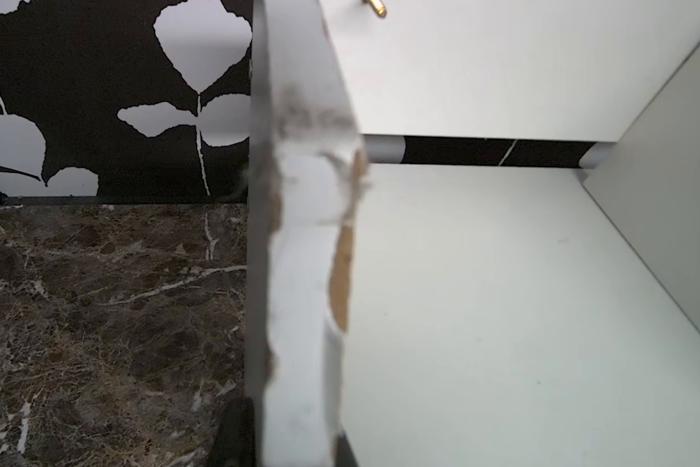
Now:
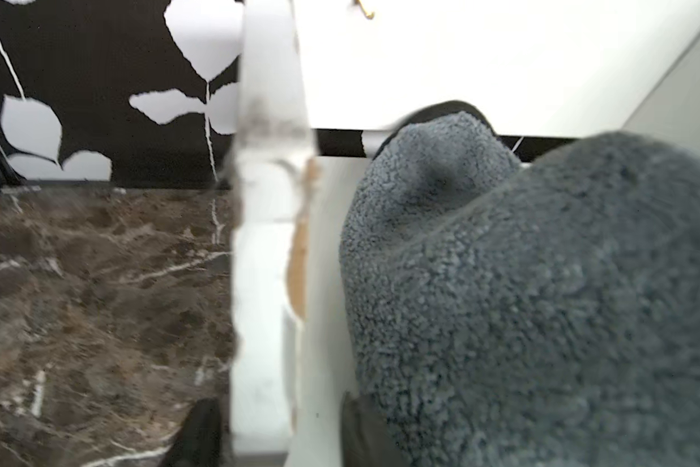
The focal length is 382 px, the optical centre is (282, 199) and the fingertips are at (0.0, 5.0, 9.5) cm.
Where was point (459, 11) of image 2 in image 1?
[471, 17]
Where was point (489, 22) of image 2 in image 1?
[502, 29]
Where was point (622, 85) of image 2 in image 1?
[628, 90]
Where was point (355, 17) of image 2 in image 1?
[366, 15]
